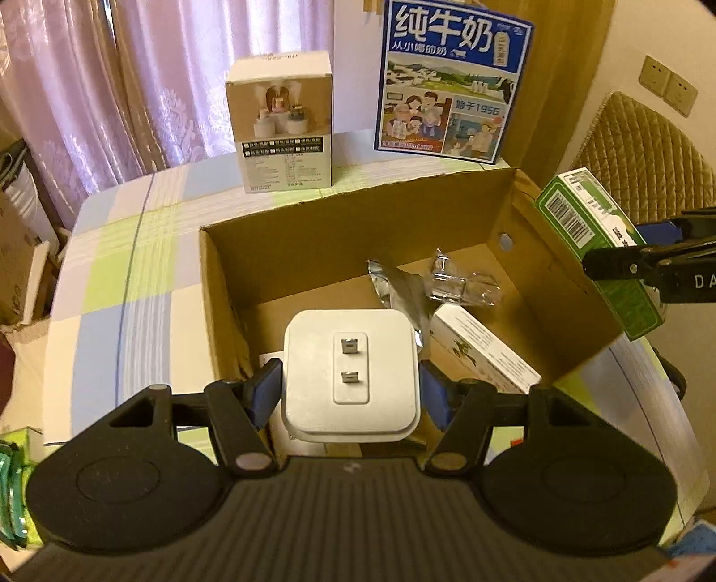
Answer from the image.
For the cardboard box located at (279, 97) versus the white plug adapter, the bigger one in real life is the cardboard box.
the way the white box located at (488, 358) has to move sideways to be horizontally centred in the shot: left.
In this shot, the vertical image direction of the cardboard box located at (279, 97) with respect to the white box located at (488, 358) is up.
The horizontal direction the cardboard box located at (279, 97) must move in the image to reach the white box located at (488, 358) is right.
